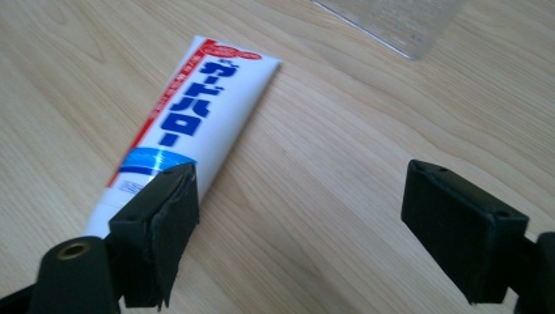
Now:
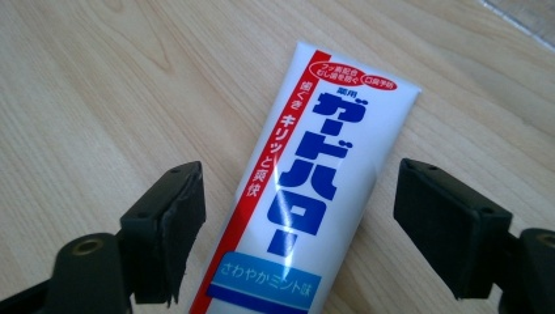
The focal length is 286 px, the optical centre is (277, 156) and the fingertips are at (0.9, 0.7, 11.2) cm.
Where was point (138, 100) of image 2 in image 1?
[78, 81]
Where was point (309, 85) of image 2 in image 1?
[198, 58]
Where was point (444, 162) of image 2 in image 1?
[300, 105]
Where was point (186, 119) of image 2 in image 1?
[115, 92]
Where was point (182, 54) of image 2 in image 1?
[113, 50]
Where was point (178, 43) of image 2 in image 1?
[110, 43]
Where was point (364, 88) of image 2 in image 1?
[238, 58]
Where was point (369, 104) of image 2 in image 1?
[240, 67]
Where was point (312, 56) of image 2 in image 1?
[203, 42]
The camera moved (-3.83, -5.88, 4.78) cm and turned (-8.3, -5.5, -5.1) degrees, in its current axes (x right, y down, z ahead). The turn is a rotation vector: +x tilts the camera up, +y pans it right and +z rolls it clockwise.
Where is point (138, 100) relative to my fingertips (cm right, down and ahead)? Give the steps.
Match in image 1: (78, 81)
Lens distortion: small
With the camera's turn undone = (78, 81) rotated by (8.3, 5.5, 5.1) degrees = (116, 24)
Disparity in y = 24 - 100 = -76 px
Pixels from centre = 24 - 156 = -132 px
Depth = (focal length × move down - pixels from centre × move ahead) / disparity = (286 × (-5.88) - (-132) × 4.78) / (-76) = (-1681.68 - (-630.96)) / (-76) = -1050.72 / (-76) = 13.8 cm
Right of the camera = (x - centre x) × depth / focal length = (138 - 277) × 13.8 / 286 = -6.7 cm
Down from the camera = (y - centre y) × depth / focal length = (100 - 156) × 13.8 / 286 = -2.7 cm
Offset = (right, down, depth) - fingertips = (-6.7, -2.7, 13.8) - (0.9, 0.7, 11.2) = (-7.6, -3.4, 2.6) cm
Between the fingers? no
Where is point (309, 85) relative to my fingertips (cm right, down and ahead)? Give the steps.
Match in image 1: (198, 58)
Lens distortion: small
With the camera's turn undone = (198, 58) rotated by (8.3, 5.5, 5.1) degrees = (234, 6)
Disparity in y = 6 - 85 = -79 px
Pixels from centre = 6 - 156 = -150 px
Depth = (focal length × move down - pixels from centre × move ahead) / disparity = (286 × (-5.88) - (-150) × 4.78) / (-79) = (-1681.68 - (-717)) / (-79) = -964.68 / (-79) = 12.2 cm
Right of the camera = (x - centre x) × depth / focal length = (309 - 277) × 12.2 / 286 = 1.4 cm
Down from the camera = (y - centre y) × depth / focal length = (85 - 156) × 12.2 / 286 = -3.0 cm
Offset = (right, down, depth) - fingertips = (1.4, -3.0, 12.2) - (0.9, 0.7, 11.2) = (0.5, -3.7, 1.0) cm
Between the fingers? no
